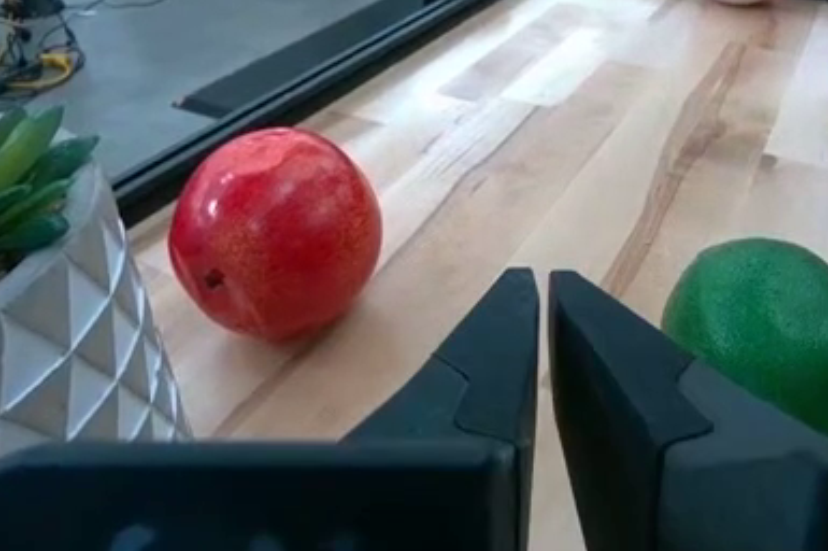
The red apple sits 0.250 metres from the camera.
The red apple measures 0.077 metres across.
